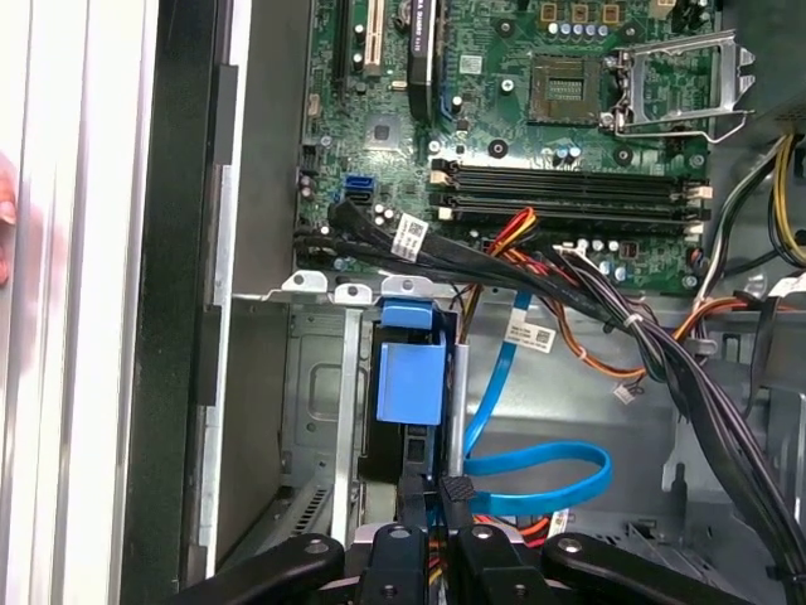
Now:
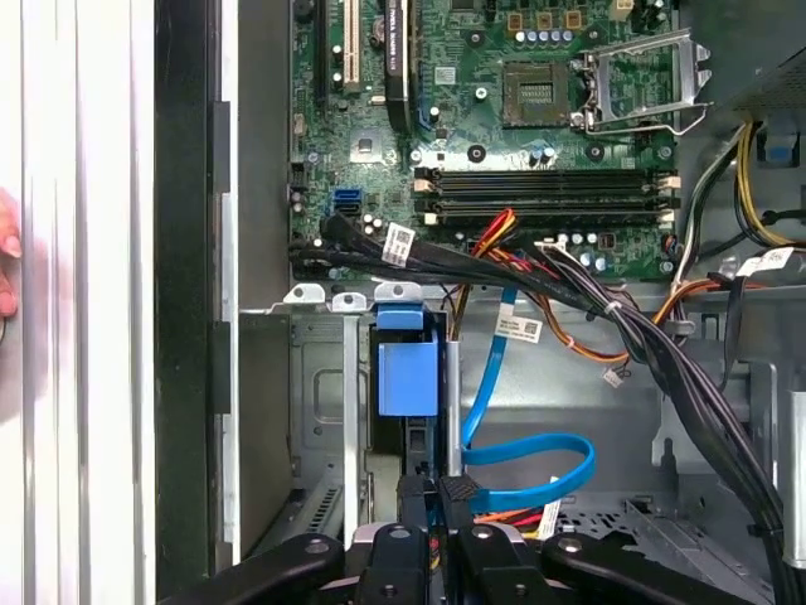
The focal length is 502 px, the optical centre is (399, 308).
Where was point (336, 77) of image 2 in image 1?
[357, 58]
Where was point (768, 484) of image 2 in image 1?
[791, 520]
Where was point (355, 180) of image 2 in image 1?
[369, 168]
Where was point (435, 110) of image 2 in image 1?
[457, 99]
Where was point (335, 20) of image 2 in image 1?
[359, 0]
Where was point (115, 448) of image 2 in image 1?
[99, 429]
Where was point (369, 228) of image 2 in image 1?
[380, 219]
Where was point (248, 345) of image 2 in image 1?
[242, 333]
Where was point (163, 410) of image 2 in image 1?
[141, 397]
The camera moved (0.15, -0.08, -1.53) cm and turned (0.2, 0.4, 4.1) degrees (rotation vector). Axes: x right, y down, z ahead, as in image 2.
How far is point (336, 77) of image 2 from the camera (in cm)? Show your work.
Match in image 1: (357, 58)
Lens distortion: small
Corrected for the turn = (357, 58) rotated by (-0.2, -0.4, -4.1) degrees = (336, 64)
Shift in y = 64 − 77 = -13 px
Pixels from centre = 64 − 308 = -244 px
Depth = (focal length × move down − pixels from centre × move ahead) / shift = (502 × (-0.08) − (-244) × (-1.53)) / (-13) = (-40.16 − 373.32) / (-13) = -413.48 / (-13) = 31.8 cm
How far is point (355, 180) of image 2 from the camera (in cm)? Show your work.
Match in image 1: (369, 168)
Lens distortion: small
Corrected for the turn = (369, 168) rotated by (-0.2, -0.4, -4.1) degrees = (356, 172)
Shift in y = 172 − 180 = -8 px, too small to triangulate
Depth ≈ 32.1 cm
